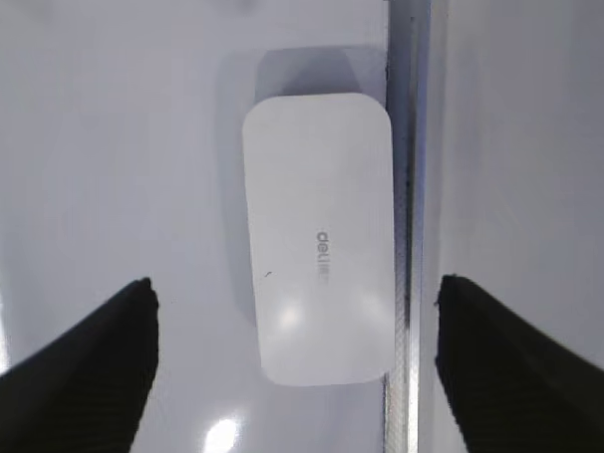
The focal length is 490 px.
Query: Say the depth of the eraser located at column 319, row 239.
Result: Approx. 9in.
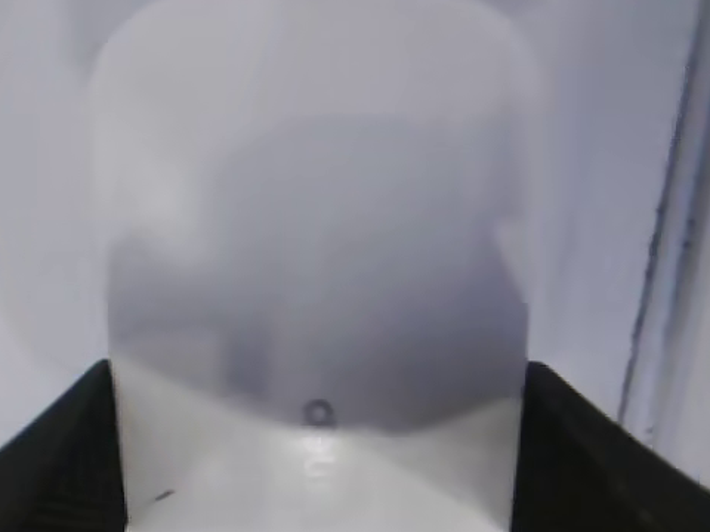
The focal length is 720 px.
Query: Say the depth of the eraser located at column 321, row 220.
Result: Approx. 4in.
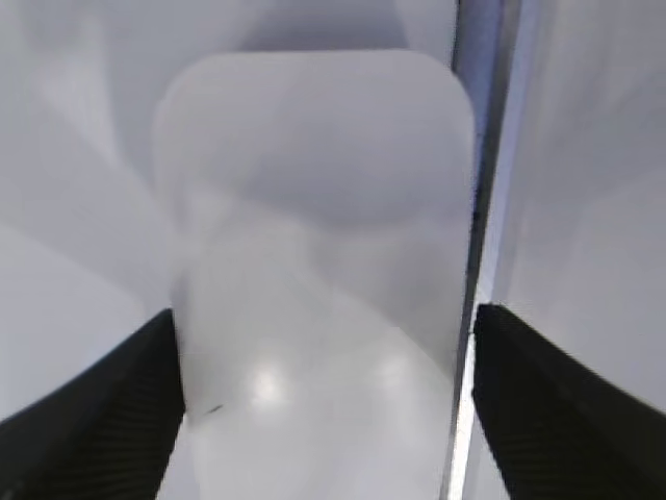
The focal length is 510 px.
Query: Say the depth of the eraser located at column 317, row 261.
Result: Approx. 4in.
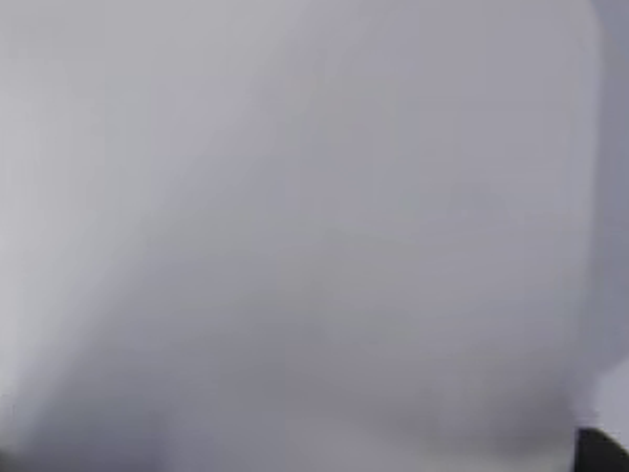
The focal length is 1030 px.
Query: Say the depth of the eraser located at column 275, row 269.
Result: Approx. 4in.
